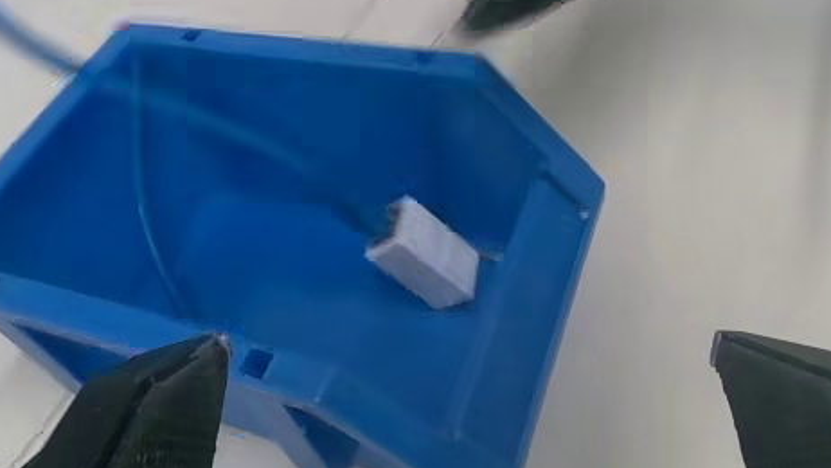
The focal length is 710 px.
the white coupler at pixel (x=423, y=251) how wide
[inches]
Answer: Around 1.0 inches.
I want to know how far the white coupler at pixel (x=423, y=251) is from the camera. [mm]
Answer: Around 237 millimetres.
